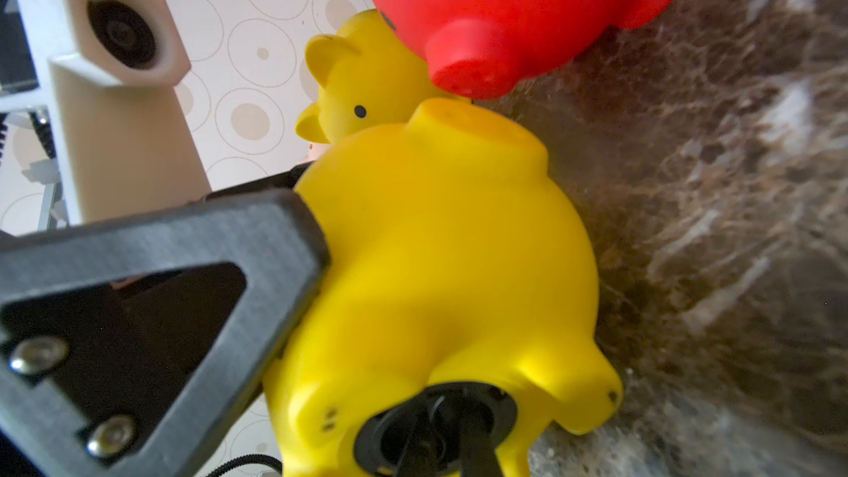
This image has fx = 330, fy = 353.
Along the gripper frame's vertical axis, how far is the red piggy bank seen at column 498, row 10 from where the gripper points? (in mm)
up 99
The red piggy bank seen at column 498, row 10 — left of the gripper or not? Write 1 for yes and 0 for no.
0
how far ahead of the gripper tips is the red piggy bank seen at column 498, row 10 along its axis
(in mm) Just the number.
46
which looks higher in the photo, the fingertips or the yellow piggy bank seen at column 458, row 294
the yellow piggy bank seen at column 458, row 294
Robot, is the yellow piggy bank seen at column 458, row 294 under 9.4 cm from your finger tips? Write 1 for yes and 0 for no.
1
